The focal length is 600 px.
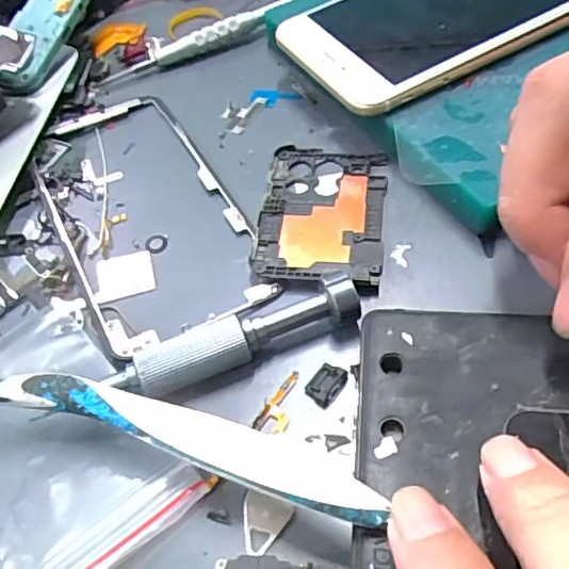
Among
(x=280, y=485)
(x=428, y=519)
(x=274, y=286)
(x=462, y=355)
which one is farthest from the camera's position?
(x=274, y=286)

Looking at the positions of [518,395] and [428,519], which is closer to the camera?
[428,519]

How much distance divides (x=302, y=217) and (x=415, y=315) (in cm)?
6.7

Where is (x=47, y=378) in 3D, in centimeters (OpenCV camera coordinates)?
(-7.0, 2.8, 17.6)

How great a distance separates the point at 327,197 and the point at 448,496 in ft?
0.415

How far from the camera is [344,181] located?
240mm

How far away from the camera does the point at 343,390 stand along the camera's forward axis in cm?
18.8

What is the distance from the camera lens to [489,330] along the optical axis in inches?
6.98

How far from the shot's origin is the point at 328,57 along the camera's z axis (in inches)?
9.98

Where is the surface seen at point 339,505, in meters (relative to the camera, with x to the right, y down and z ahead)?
(0.013, 0.053, 0.143)

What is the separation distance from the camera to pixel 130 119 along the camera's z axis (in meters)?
0.280

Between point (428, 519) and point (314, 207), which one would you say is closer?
point (428, 519)

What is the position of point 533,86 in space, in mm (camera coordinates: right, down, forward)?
(64, -51, 154)

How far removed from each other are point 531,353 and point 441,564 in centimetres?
8.4

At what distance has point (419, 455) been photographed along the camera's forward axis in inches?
6.17

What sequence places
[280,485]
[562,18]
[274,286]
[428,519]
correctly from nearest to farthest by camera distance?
[428,519], [280,485], [274,286], [562,18]

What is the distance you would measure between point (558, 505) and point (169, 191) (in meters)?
0.185

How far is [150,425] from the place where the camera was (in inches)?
6.50

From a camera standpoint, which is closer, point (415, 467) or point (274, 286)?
point (415, 467)

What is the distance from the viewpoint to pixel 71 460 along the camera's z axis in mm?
182

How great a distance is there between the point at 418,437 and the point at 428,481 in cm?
1.2

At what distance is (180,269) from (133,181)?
56 mm

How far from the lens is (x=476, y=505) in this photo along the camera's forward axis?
148 millimetres
